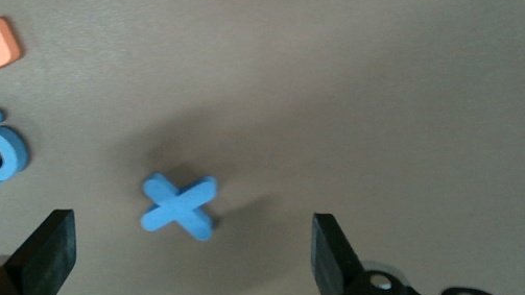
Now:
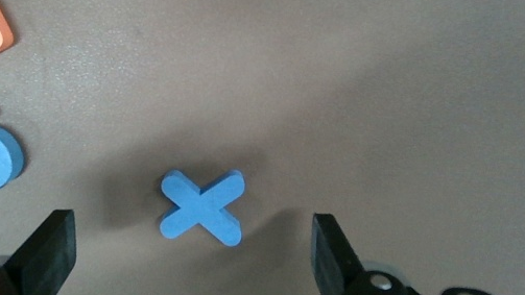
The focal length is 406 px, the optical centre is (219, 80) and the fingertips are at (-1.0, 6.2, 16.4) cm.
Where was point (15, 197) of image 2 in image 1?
[19, 187]
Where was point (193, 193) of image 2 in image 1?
[171, 194]
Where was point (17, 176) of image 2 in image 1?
[21, 170]
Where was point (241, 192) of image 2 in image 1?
[213, 195]
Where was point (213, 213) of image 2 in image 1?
[187, 213]
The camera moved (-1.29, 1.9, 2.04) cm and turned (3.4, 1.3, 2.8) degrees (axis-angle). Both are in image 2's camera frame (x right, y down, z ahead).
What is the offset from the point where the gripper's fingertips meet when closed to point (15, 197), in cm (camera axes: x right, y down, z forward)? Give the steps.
In image 1: (19, 187)
Lens distortion: small
With the camera's turn undone = (19, 187) rotated by (-3.4, -1.3, -2.8) degrees = (10, 225)
Parallax in y = 225 - 197 = 28 px
Pixels from centre = 225 - 80 = 145 px
Depth = (focal length * move down - pixels from centre * move ahead) / parallax = (406 * 1.9 - 145 * 2.04) / 28 = (771.4 - 295.8) / 28 = 475.6 / 28 = 17.0 cm
Right of the camera = (x - centre x) * depth / focal length = (15 - 219) * 17.0 / 406 = -8.5 cm
Down from the camera = (y - centre y) * depth / focal length = (197 - 80) * 17.0 / 406 = 4.9 cm
From the fingertips = (right, down, depth) - fingertips = (-8.5, 4.9, 17.0) - (-1.0, 6.2, 16.4) = (-7.5, -1.3, 0.6) cm
Would the fingertips close on that exact spot? no
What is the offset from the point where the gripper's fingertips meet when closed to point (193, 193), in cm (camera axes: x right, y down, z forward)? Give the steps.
In image 1: (171, 194)
Lens distortion: small
With the camera's turn undone = (171, 194) rotated by (-3.4, -1.3, -2.8) degrees = (167, 223)
Parallax in y = 223 - 193 = 30 px
Pixels from centre = 223 - 80 = 143 px
Depth = (focal length * move down - pixels from centre * move ahead) / parallax = (406 * 1.9 - 143 * 2.04) / 30 = (771.4 - 291.72) / 30 = 479.68 / 30 = 16.0 cm
Right of the camera = (x - centre x) * depth / focal length = (193 - 219) * 16.0 / 406 = -1.0 cm
Down from the camera = (y - centre y) * depth / focal length = (193 - 80) * 16.0 / 406 = 4.5 cm
From the fingertips = (right, down, depth) - fingertips = (-1.0, 4.5, 16.0) - (-1.0, 6.2, 16.4) = (0.0, -1.7, -0.4) cm
Would the fingertips close on that exact spot? maybe
